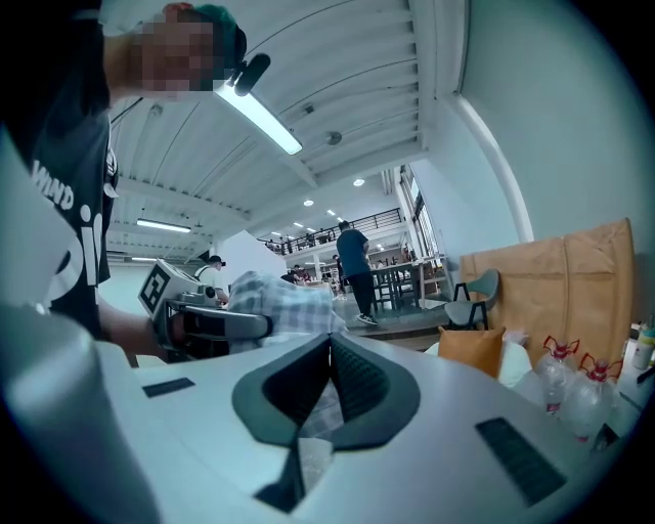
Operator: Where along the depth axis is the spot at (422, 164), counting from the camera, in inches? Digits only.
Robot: 93.8
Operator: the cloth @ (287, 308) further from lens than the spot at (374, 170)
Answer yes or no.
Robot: no
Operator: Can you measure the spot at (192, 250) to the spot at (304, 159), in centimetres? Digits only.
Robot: 476.0
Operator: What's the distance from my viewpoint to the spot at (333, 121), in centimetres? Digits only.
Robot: 153.1
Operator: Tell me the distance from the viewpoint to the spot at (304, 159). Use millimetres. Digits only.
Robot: 2130
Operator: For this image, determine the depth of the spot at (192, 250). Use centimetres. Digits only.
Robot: 415.4
